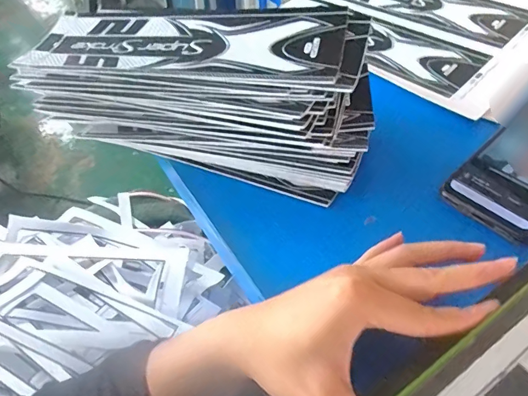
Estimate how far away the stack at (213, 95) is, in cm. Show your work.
Edge pixels: (10, 65), (360, 163)
Real span ≈ 33.5 cm
Span in pixels = √((360 − 10)² + (163 − 65)²) = 363 px
Focal length ≈ 430 px
Depth = focal length × real span ÷ span in pixels = 430 × 33.5 ÷ 363 = 39.7 cm
